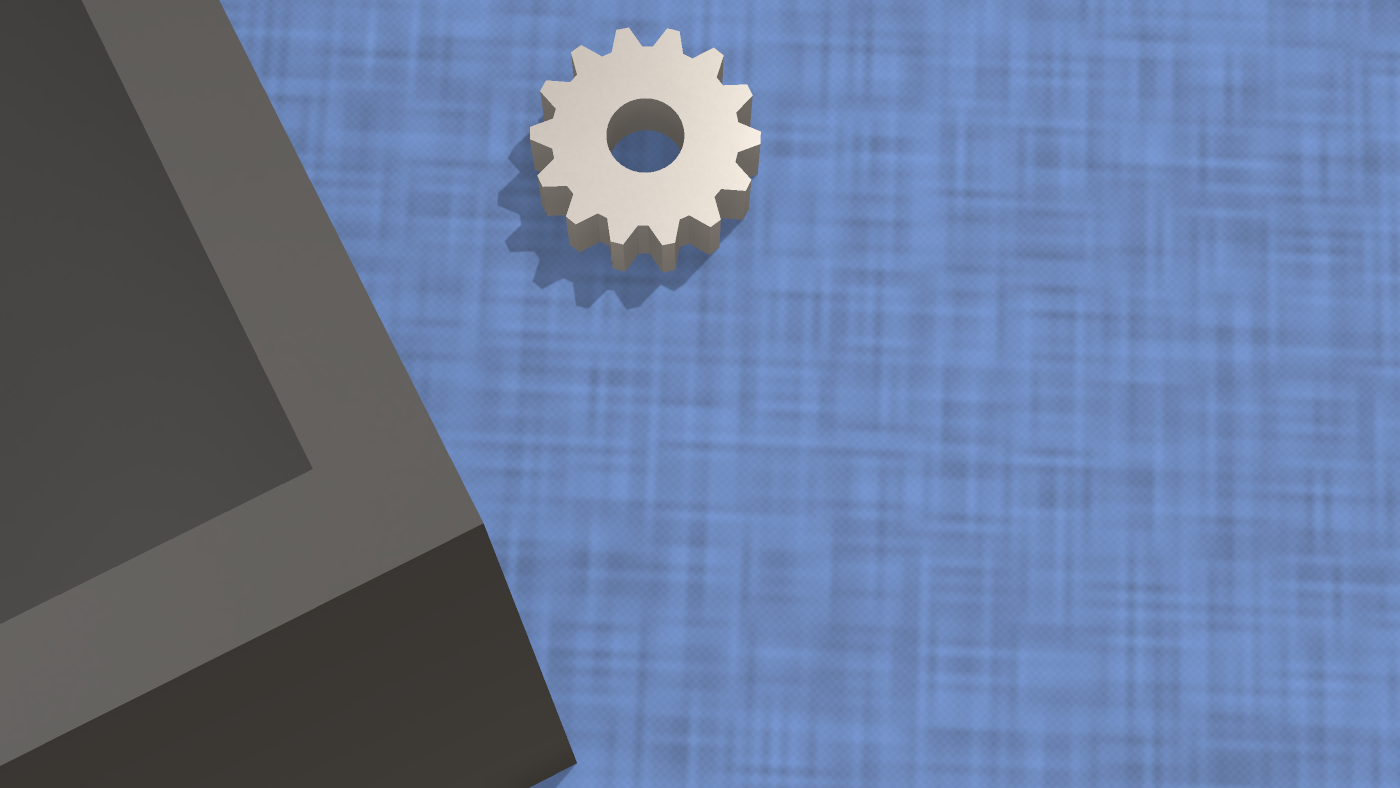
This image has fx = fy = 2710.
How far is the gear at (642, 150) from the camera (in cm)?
45.4
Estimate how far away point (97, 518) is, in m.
0.448
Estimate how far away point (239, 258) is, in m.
0.234
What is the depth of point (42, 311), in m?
0.456
